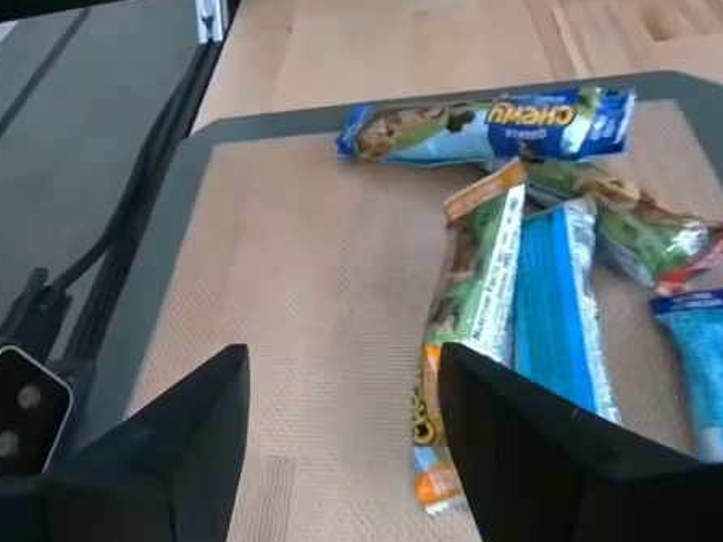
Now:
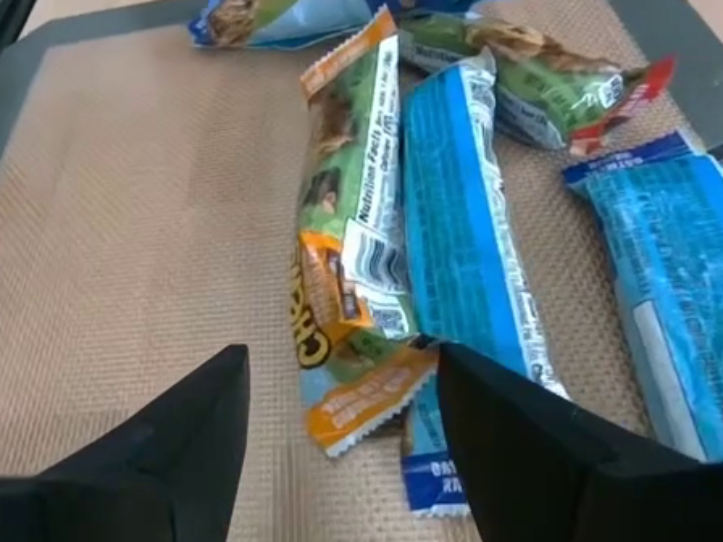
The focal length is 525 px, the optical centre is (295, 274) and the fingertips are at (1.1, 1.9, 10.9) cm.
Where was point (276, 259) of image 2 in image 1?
[404, 354]
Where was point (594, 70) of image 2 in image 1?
[681, 225]
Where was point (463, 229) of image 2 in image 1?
[562, 351]
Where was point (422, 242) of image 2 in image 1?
[529, 359]
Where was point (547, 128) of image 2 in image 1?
[640, 268]
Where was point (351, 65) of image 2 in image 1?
[483, 204]
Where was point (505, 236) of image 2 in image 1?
[596, 360]
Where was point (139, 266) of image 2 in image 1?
[297, 351]
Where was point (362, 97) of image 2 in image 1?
[488, 236]
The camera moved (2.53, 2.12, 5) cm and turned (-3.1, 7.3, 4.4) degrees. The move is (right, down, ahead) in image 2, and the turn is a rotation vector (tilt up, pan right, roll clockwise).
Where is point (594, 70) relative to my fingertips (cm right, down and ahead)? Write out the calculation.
Match in image 1: (681, 225)
Lens distortion: small
Corrected for the turn = (681, 225) rotated by (3.1, -7.3, -4.4) degrees = (583, 176)
Parallax in y = 176 - 70 = 106 px
Pixels from centre = 176 - 274 = -98 px
Depth = (focal length * move down - pixels from centre * move ahead) / parallax = (525 * 2.12 - (-98) * 5) / 106 = (1113 - (-490)) / 106 = 1603 / 106 = 15.1 cm
Right of the camera = (x - centre x) * depth / focal length = (594 - 295) * 15.1 / 525 = 8.6 cm
Down from the camera = (y - centre y) * depth / focal length = (70 - 274) * 15.1 / 525 = -5.9 cm
From the fingertips = (right, down, depth) - fingertips = (8.6, -5.9, 15.1) - (1.1, 1.9, 10.9) = (7.5, -7.8, 4.2) cm
Between the fingers? no
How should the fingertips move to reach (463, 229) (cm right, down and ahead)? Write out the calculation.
Match in image 1: (562, 351)
Lens distortion: small
Corrected for the turn = (562, 351) rotated by (3.1, -7.3, -4.4) degrees = (485, 302)
Parallax in y = 302 - 229 = 73 px
Pixels from centre = 302 - 274 = 28 px
Depth = (focal length * move down - pixels from centre * move ahead) / parallax = (525 * 2.12 - 28 * 5) / 73 = (1113 - 140) / 73 = 973 / 73 = 13.3 cm
Right of the camera = (x - centre x) * depth / focal length = (463 - 295) * 13.3 / 525 = 4.3 cm
Down from the camera = (y - centre y) * depth / focal length = (229 - 274) * 13.3 / 525 = -1.1 cm
From the fingertips = (right, down, depth) - fingertips = (4.3, -1.1, 13.3) - (1.1, 1.9, 10.9) = (3.2, -3.0, 2.4) cm
Between the fingers? no
